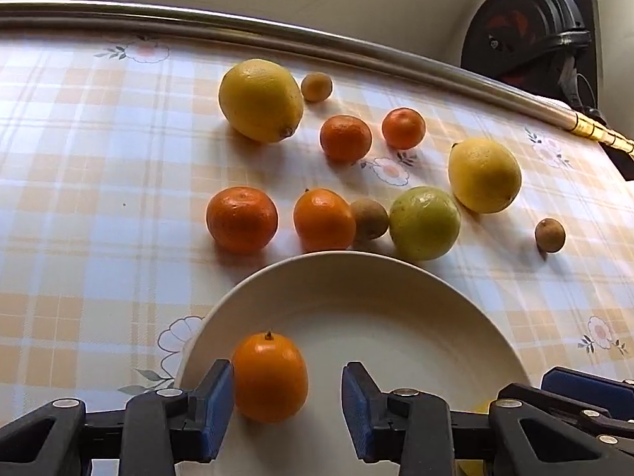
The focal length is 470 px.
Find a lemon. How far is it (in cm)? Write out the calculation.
Location: (258, 94)
Endpoints: (221, 83), (301, 117)
Apparent span = √((301 - 221)² + (117 - 83)²) = 87 px
Physical span ≈ 5.8 cm
Distance = focal length × physical span / apparent span = 470 × 5.8 / 87 = 31.3 cm
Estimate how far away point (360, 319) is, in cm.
25.8
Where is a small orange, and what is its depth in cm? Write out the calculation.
Location: (269, 367)
Endpoints: (268, 331), (272, 422)
Apparent span = √((272 - 268)² + (422 - 331)²) = 91 px
Physical span ≈ 3.7 cm
Distance = focal length × physical span / apparent span = 470 × 3.7 / 91 = 19.1 cm
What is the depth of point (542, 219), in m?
0.379
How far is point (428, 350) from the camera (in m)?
0.258
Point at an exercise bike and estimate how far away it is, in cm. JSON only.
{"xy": [532, 36], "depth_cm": 105.6}
